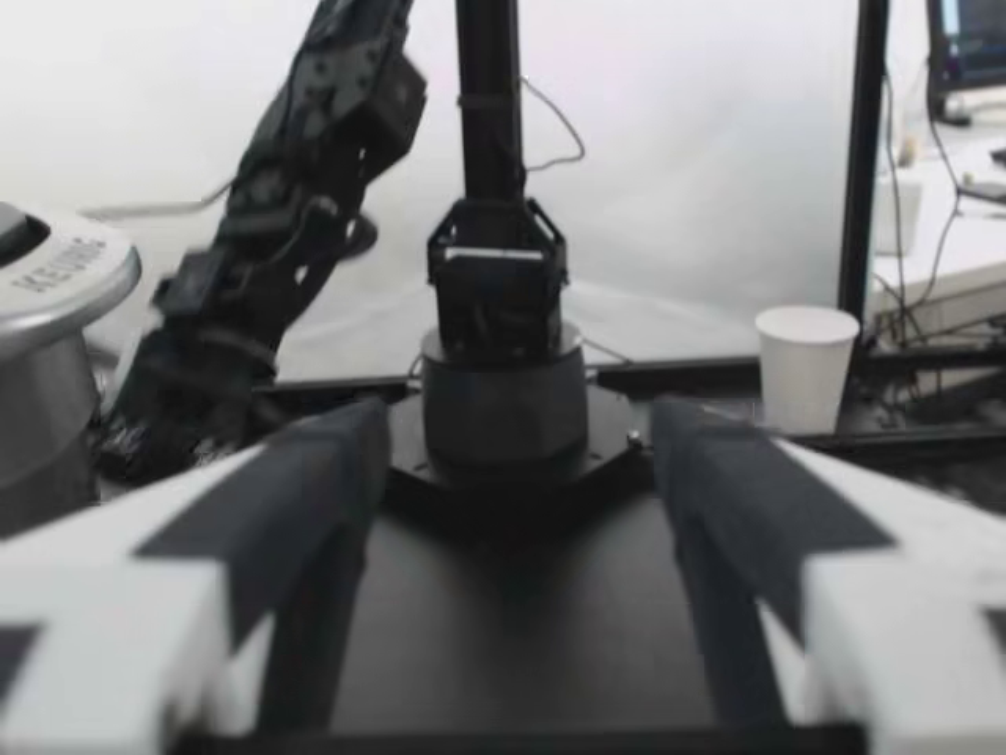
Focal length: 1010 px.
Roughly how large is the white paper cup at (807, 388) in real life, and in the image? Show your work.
Actual span: about 10.1 cm
Opposite edges: (807, 307), (807, 433)
Apparent span = 433 - 307 = 126 px
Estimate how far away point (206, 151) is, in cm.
91.4
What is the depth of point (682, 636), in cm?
54.4
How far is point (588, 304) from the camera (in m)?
1.034
